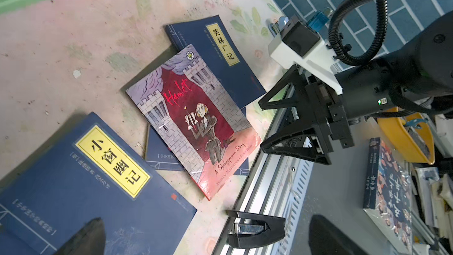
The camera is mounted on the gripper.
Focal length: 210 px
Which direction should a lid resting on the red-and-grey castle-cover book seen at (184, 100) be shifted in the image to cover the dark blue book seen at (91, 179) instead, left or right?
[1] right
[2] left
[2]
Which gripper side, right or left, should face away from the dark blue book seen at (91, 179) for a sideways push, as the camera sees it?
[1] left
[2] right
[2]
